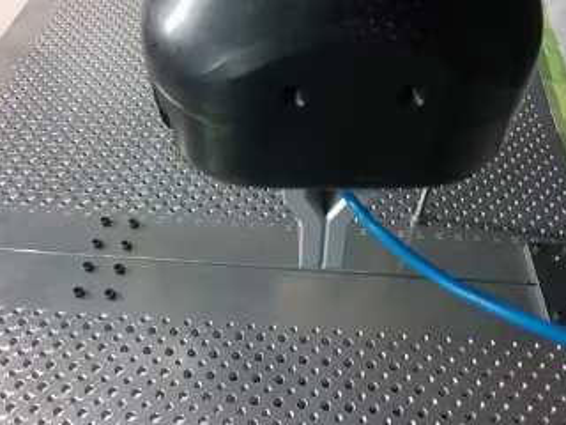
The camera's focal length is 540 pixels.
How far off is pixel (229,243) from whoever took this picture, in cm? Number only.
56.1
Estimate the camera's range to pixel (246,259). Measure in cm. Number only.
54.7
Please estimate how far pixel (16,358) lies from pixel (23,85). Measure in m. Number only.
0.418
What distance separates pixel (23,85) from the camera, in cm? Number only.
73.7
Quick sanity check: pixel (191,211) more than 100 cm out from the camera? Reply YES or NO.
NO
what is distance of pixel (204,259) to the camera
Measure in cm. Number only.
54.6
